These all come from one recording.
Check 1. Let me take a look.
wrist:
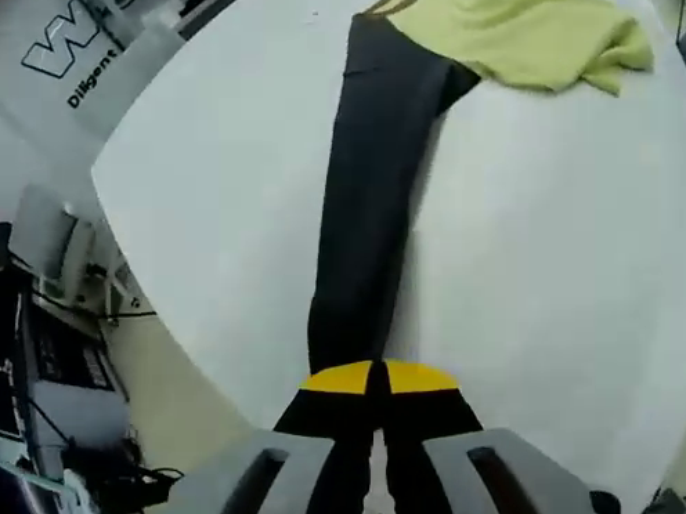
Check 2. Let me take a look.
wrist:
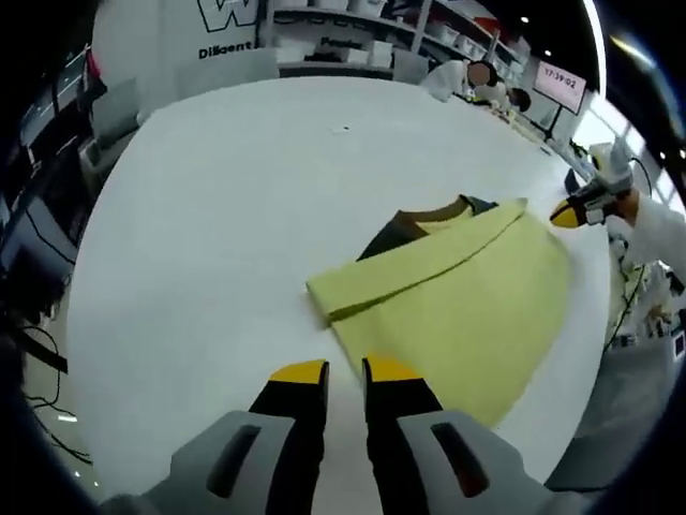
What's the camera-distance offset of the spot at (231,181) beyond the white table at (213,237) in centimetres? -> Approximately 4.9 centimeters
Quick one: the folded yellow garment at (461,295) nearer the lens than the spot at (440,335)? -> Nope
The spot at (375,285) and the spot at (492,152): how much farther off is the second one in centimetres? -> Approximately 27.3 centimeters
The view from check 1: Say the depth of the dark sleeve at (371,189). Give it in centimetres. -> Approximately 21.5 centimeters
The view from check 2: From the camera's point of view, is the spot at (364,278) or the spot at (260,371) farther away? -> The spot at (364,278)
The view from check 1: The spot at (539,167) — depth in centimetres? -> Approximately 17.1 centimeters
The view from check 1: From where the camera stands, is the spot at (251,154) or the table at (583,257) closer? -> The table at (583,257)
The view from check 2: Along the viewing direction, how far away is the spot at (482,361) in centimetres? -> Approximately 15.4 centimeters
